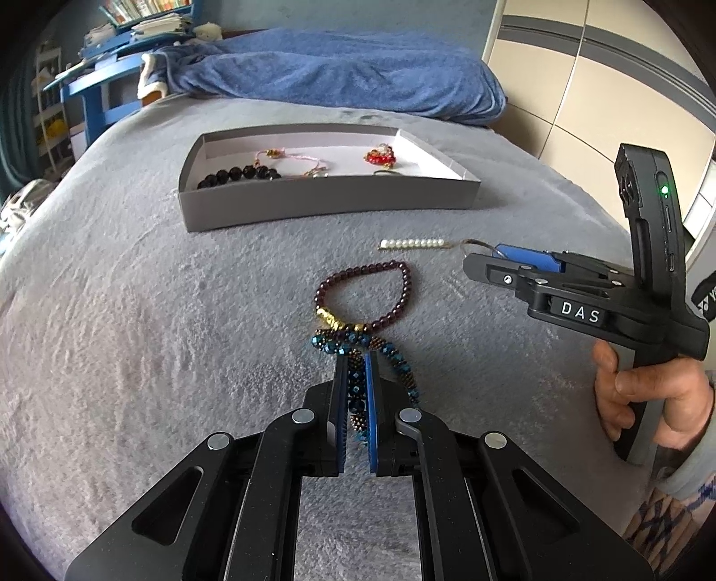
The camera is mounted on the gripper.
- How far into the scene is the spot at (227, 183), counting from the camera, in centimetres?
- 24.0 cm
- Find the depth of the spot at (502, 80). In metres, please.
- 1.244 m
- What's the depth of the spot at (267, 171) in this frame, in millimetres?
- 244 mm
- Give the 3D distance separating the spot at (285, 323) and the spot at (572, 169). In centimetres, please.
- 157.6 cm
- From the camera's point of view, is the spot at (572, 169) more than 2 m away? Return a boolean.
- false
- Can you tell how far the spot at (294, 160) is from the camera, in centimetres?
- 30.1 cm
